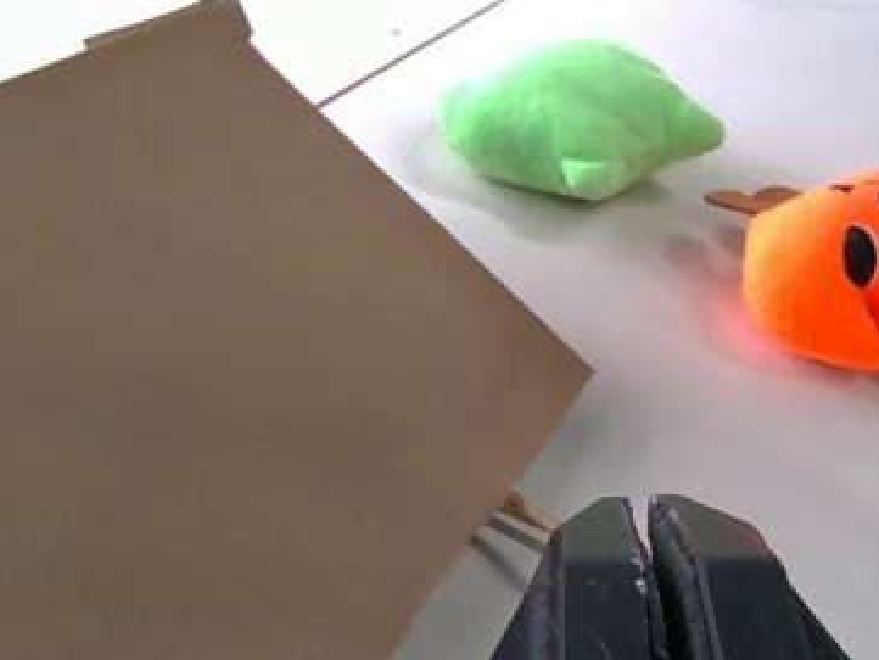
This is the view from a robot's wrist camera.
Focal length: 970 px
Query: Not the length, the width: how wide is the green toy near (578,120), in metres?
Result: 0.082
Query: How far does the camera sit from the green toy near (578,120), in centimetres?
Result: 35.3
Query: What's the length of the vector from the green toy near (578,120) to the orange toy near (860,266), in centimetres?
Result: 11.4
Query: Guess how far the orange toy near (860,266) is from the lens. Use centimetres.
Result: 32.5
